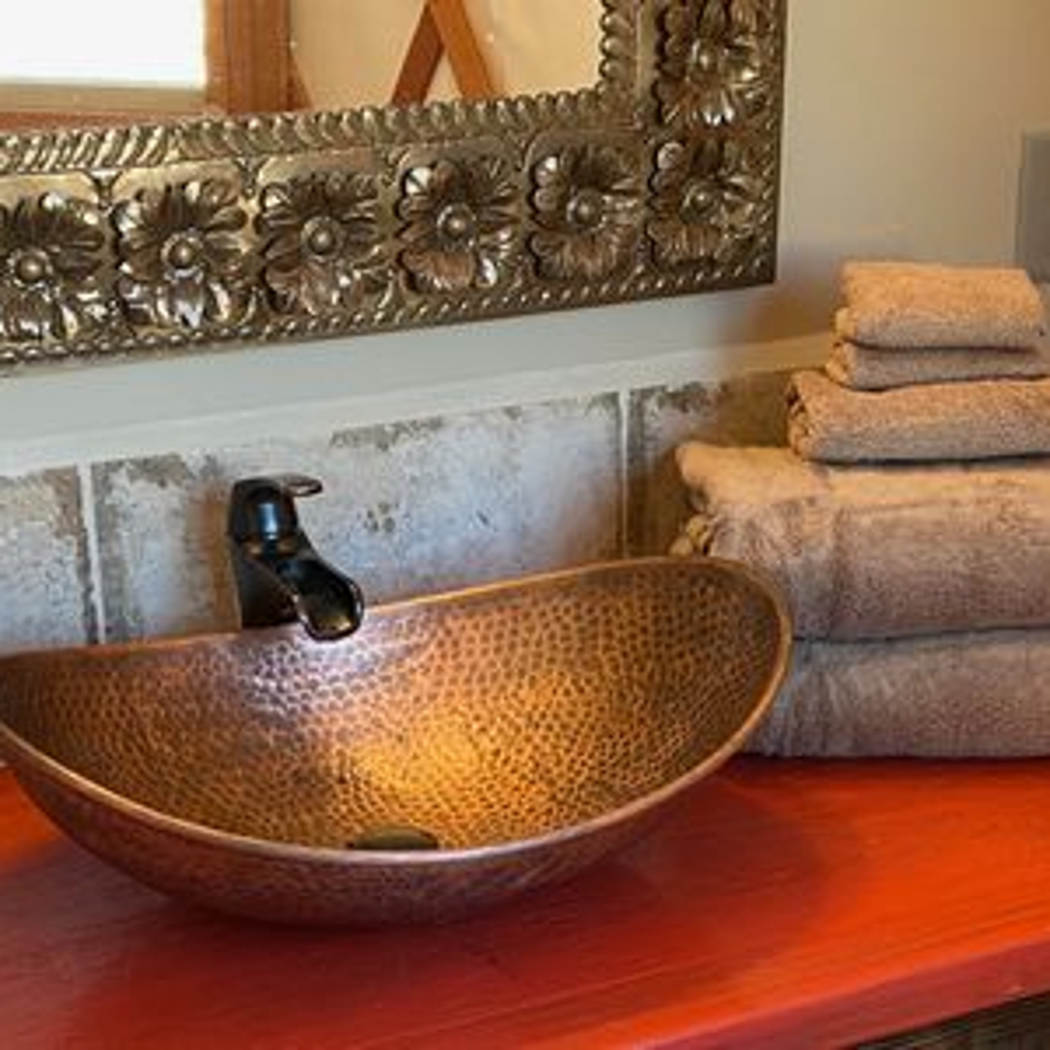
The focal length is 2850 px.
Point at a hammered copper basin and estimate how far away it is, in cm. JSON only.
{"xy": [393, 736], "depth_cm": 169.5}
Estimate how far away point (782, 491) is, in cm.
171.0
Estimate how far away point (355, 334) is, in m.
1.747
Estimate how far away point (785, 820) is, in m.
1.673
